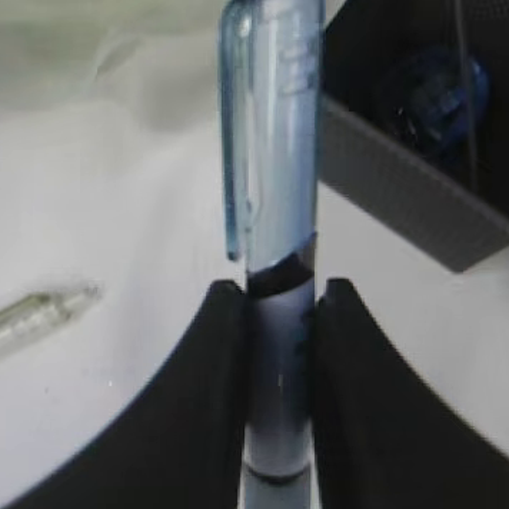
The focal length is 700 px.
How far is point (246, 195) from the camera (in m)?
0.108
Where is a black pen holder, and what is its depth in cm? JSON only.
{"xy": [395, 173], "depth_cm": 20.0}
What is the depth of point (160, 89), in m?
0.301
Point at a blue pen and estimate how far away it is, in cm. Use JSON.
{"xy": [276, 123], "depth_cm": 10.4}
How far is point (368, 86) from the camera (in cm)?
27.1
